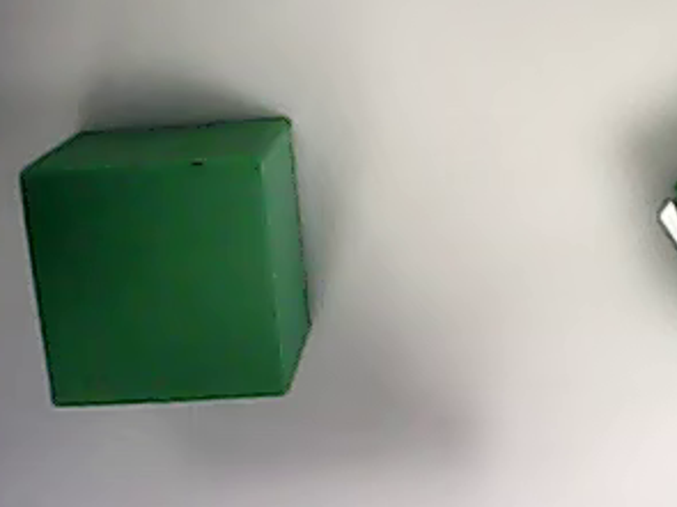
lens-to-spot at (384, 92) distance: 12 cm
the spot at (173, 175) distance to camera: 10 cm
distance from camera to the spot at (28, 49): 12 cm
